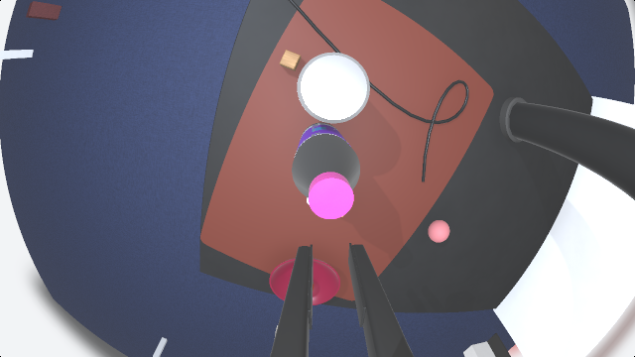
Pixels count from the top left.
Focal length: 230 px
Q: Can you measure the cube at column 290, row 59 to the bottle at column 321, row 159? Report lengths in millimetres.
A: 183
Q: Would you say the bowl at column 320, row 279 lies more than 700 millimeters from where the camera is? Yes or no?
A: No
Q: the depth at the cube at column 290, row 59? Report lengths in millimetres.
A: 277
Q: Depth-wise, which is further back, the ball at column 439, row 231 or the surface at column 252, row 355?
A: surface at column 252, row 355
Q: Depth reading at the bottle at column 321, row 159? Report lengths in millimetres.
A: 174
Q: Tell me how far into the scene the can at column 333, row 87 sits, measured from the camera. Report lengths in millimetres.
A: 210
